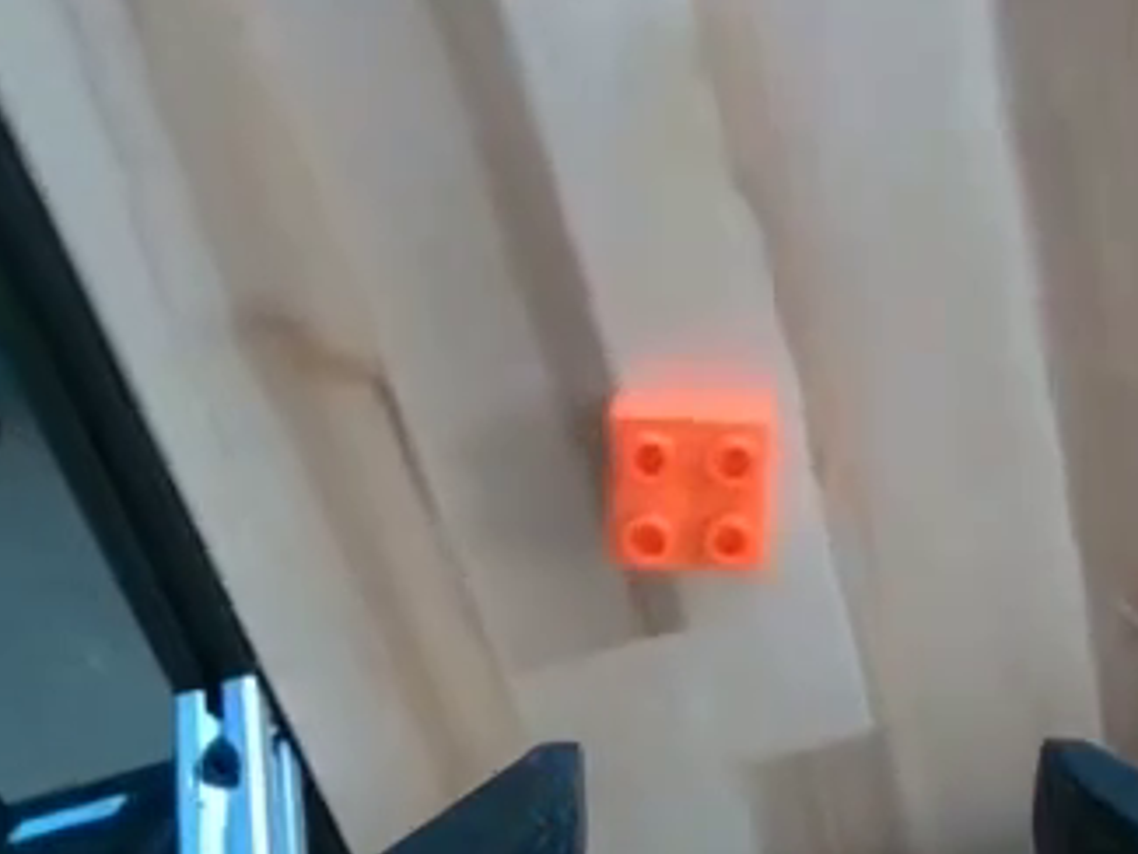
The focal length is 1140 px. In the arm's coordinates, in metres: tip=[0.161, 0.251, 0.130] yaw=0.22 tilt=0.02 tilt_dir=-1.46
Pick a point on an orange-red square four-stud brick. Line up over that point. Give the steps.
Orange-red square four-stud brick: at (695, 488)
Spot straight below the gripper: (775, 458)
Offset right in the picture: about -0.016 m
Offset up in the picture: about -0.006 m
Picture right, in the arm's axes = (cos(yaw), sin(yaw)) = (cos(0.22), sin(0.22)) = (0.976, 0.218)
Picture up, in the arm's axes = (-sin(yaw), cos(yaw)) = (-0.218, 0.976)
Move = offset right * picture right + offset up * picture up = -0.016 * (0.976, 0.218) + (-0.006) * (-0.218, 0.976) = (-0.014, -0.009) m
Target = tip + move = (0.161, 0.251) + (-0.014, -0.009) = (0.147, 0.242) m
Length of the move = sqrt((-0.014)^2 + (-0.009)^2) = 0.017 m
Already lined up (within 0.02 m)? 0.017 < 0.02, so yes
